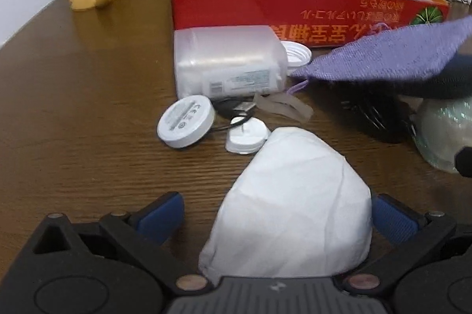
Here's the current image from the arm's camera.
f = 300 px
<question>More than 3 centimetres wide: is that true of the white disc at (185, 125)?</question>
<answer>yep</answer>
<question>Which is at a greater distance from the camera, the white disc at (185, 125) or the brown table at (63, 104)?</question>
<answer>the brown table</answer>
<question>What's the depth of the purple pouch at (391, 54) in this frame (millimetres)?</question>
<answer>183 millimetres</answer>
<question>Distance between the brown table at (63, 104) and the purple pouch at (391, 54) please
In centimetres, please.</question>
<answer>27 centimetres</answer>
